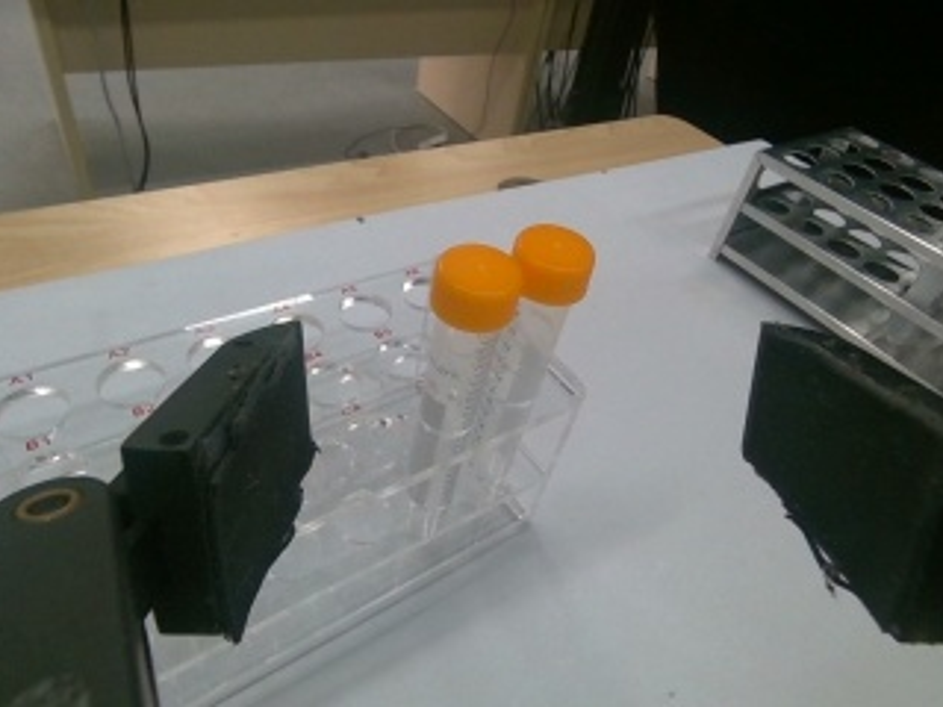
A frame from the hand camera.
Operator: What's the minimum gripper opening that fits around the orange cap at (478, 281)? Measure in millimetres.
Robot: About 20 mm.
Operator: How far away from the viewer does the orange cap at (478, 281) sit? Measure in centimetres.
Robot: About 14.5 cm.
